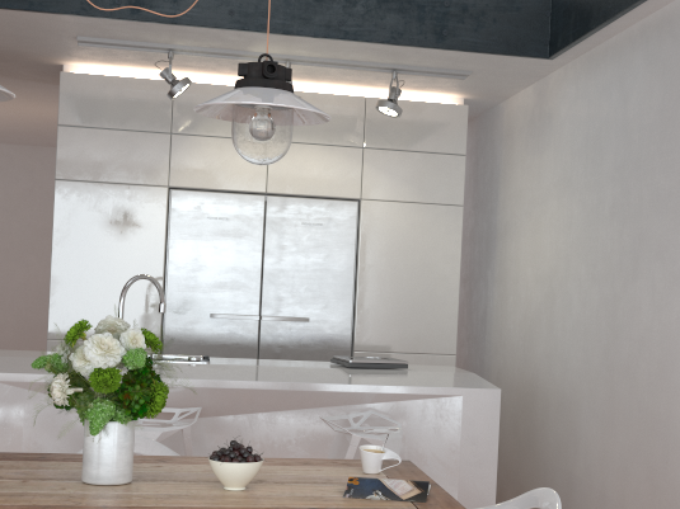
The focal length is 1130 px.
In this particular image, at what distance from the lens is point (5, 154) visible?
11.0 m

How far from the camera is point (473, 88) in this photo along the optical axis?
21.9ft

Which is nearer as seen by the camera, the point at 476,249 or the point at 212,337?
the point at 212,337

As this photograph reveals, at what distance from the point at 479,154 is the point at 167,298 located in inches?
93.0

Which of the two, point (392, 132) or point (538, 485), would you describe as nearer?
point (538, 485)

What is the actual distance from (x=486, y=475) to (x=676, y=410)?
1.00m

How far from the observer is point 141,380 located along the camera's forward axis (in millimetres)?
3021

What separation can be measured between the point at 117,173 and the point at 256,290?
3.41ft

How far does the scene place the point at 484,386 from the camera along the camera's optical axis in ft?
16.3

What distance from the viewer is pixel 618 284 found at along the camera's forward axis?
4912mm

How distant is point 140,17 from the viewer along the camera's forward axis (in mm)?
5449

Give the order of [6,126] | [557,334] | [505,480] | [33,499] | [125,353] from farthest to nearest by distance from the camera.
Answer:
[6,126] → [505,480] → [557,334] → [125,353] → [33,499]

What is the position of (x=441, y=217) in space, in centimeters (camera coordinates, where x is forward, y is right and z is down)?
(685, 62, -22)

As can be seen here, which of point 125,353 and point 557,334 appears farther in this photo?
point 557,334

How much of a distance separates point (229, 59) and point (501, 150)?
1902 mm

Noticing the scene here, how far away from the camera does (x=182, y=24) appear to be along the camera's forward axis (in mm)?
5475

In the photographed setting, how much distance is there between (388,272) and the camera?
22.3 feet

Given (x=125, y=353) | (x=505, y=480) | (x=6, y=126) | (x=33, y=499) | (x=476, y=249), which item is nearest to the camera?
(x=33, y=499)

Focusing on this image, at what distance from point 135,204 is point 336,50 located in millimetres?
1596

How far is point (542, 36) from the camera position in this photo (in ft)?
18.7

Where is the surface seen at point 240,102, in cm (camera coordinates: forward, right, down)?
(294, -25, -39)

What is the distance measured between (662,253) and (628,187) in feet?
1.66

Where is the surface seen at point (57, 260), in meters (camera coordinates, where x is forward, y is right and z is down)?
(6.57, -1.61, 0.04)
